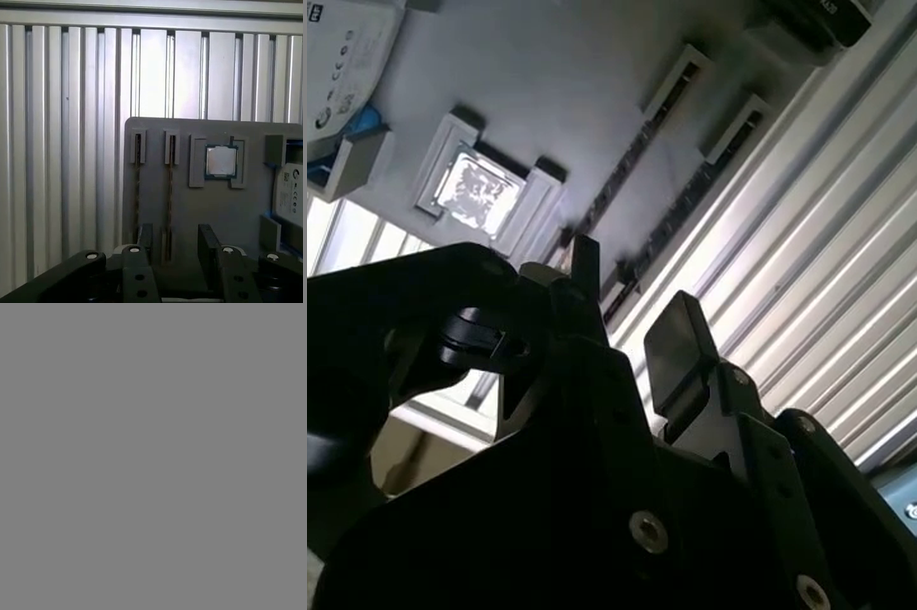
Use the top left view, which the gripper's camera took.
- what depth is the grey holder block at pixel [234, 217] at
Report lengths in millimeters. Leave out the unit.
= 284
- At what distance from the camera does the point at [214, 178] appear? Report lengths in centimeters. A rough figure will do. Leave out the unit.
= 27
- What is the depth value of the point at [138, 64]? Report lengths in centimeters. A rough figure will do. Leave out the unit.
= 28
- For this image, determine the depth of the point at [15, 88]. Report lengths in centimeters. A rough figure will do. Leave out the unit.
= 28
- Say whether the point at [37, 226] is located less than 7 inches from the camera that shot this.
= no
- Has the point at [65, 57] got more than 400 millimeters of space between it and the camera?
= no
